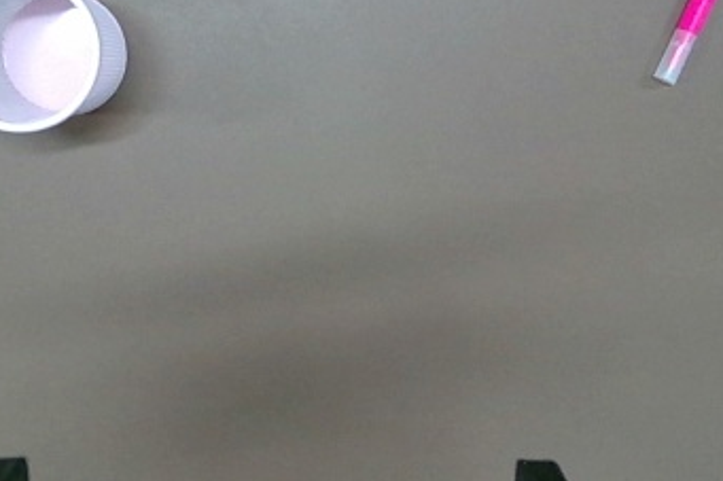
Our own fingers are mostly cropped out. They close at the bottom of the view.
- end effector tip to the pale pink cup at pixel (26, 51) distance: 16.8 inches
